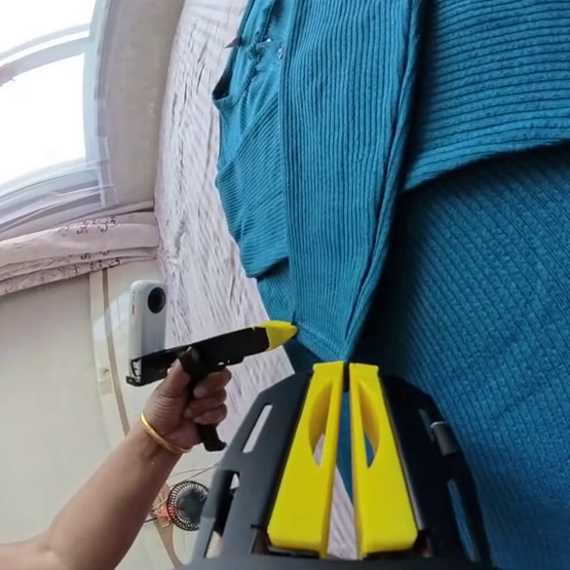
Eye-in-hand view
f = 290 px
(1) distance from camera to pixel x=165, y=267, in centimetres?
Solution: 207.9cm
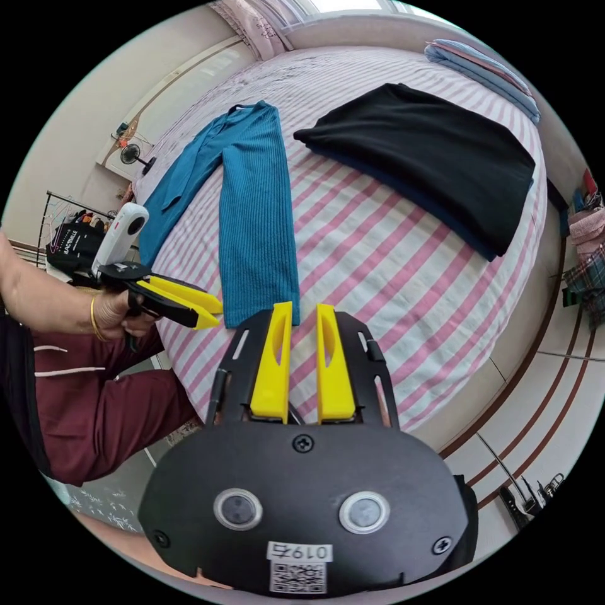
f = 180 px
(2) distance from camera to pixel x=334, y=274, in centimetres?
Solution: 25.9cm
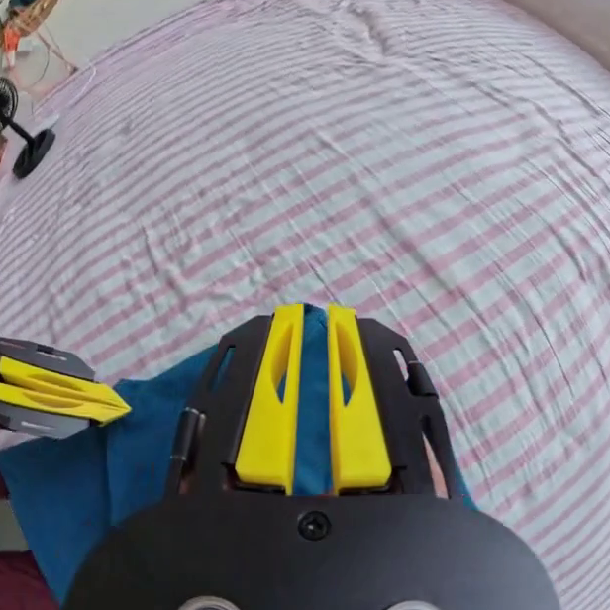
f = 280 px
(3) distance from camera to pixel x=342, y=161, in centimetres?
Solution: 39.8cm
